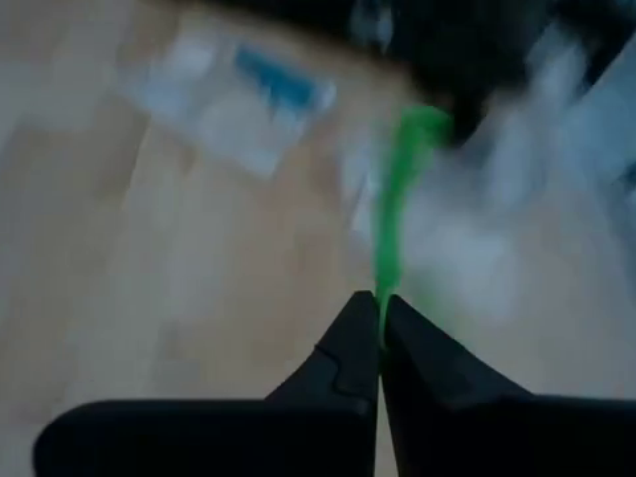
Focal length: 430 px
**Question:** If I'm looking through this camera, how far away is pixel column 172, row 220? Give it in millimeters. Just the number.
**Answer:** 321

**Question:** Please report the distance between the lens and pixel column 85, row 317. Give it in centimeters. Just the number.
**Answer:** 26.5

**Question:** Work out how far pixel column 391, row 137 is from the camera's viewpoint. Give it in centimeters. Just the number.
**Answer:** 46.1

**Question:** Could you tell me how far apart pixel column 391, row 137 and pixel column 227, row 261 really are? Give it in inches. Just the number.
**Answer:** 9.5

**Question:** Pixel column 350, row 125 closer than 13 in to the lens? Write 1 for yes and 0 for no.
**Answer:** 0

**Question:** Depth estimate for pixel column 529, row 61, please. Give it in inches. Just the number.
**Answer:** 6.7

